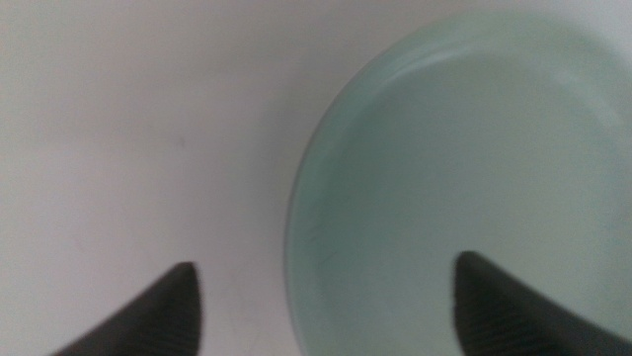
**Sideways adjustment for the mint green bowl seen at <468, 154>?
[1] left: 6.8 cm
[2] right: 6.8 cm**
2

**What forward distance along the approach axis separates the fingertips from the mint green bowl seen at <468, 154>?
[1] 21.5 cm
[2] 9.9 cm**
2

